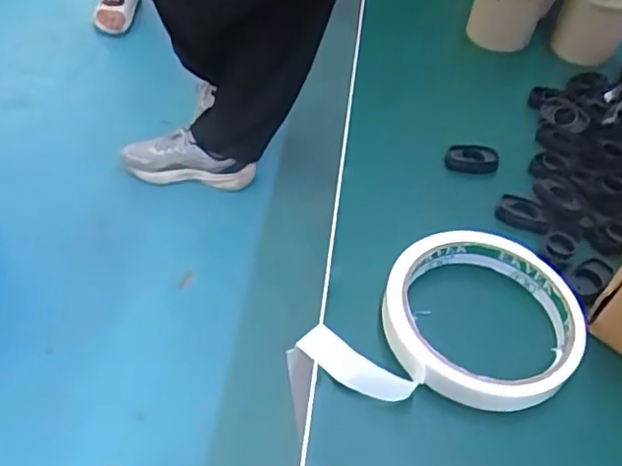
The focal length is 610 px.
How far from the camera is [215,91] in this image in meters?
1.275

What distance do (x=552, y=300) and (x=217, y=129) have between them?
1.001 metres

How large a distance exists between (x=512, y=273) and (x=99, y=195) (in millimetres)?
1126

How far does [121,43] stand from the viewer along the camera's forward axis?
1456 mm

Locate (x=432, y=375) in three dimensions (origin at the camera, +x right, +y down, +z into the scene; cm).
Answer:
(5.3, 6.2, 26.5)

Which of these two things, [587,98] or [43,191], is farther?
[43,191]

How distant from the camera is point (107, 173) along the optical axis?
1317 mm

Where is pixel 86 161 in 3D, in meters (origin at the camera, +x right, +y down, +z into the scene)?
(-0.485, -0.154, 1.320)

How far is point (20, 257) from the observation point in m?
1.202

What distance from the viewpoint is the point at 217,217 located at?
1.245 meters

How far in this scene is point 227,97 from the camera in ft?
4.100

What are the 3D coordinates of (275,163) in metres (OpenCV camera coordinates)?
(-0.073, -0.141, 1.246)

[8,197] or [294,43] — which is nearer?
[294,43]

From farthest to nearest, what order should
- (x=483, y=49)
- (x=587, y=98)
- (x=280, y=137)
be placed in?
(x=280, y=137) > (x=483, y=49) > (x=587, y=98)

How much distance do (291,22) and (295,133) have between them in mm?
236

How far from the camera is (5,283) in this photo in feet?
3.822

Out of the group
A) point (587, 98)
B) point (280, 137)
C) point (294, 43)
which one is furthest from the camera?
point (280, 137)

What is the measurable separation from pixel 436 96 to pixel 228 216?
0.828 metres

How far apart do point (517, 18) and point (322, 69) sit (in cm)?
72.8

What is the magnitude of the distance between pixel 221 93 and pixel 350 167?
946 mm

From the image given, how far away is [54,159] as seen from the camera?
52.17 inches

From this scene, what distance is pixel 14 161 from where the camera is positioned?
4.283 feet

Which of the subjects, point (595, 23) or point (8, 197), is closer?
point (595, 23)
